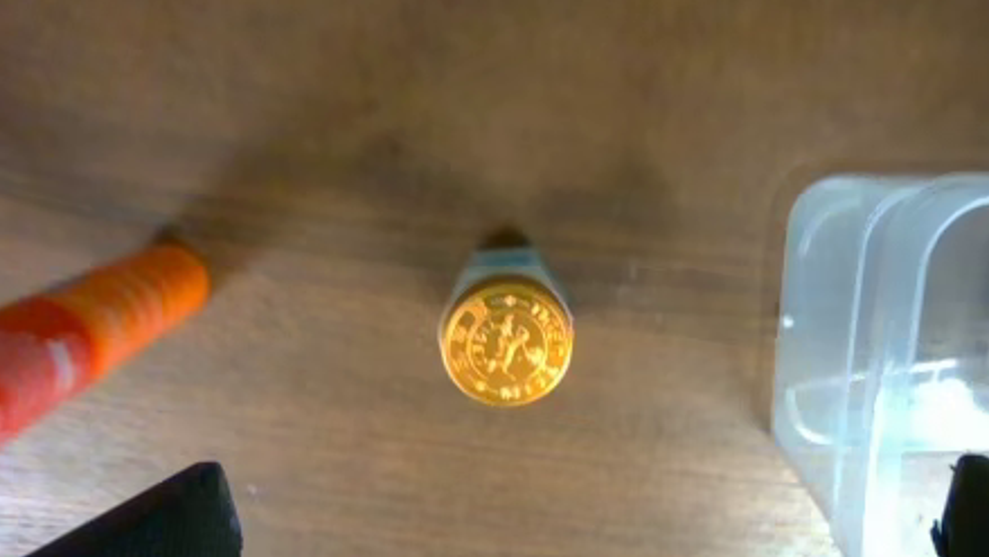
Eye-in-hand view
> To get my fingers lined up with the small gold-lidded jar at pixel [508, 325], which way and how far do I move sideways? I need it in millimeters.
left by 26 millimeters
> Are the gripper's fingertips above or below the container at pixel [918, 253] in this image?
below
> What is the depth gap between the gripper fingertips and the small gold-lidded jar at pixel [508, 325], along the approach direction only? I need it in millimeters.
114 millimeters
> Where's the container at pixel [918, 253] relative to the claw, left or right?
right
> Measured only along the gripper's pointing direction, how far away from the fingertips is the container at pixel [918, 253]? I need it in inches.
3 inches
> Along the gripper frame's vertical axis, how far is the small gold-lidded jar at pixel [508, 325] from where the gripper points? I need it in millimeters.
down by 47 millimeters
